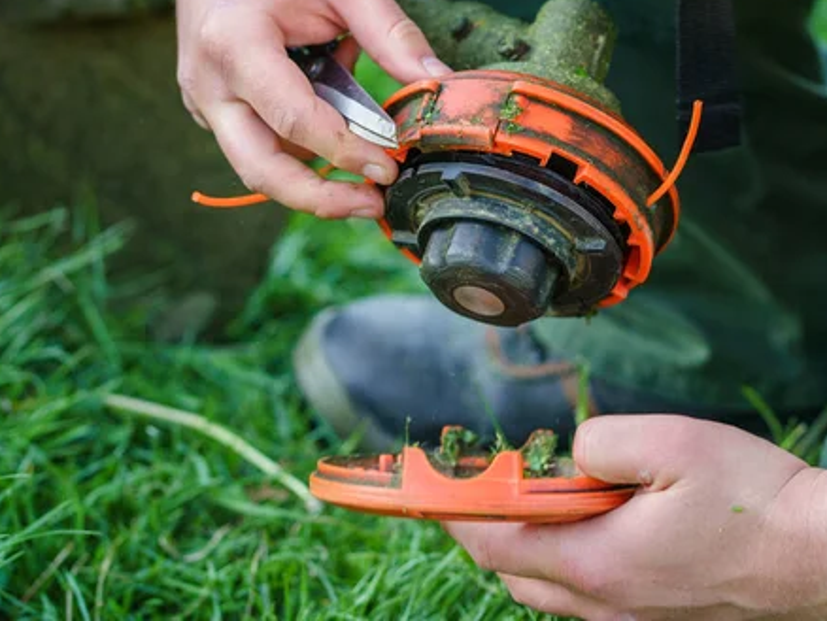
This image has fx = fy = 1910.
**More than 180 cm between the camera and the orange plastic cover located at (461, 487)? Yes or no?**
no

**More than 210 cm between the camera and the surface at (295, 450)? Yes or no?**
no

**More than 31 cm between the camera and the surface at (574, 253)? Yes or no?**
yes

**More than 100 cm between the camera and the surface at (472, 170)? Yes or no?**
no

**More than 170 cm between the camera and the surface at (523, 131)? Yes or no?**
no

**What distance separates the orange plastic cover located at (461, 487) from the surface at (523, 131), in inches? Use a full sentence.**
Measured in 3D, the distance from the orange plastic cover located at (461, 487) to the surface at (523, 131) is 5.5 in.

